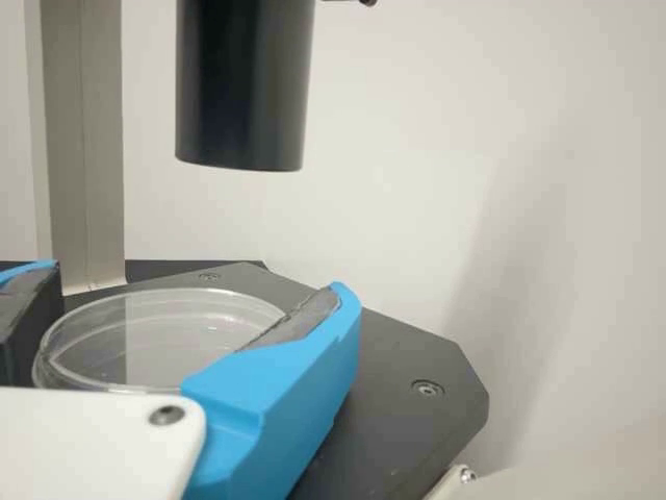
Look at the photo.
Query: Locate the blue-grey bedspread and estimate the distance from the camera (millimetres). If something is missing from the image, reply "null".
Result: null
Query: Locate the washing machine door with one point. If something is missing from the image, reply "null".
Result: null
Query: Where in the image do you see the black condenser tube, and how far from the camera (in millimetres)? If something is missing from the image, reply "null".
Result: (244, 84), 135 mm
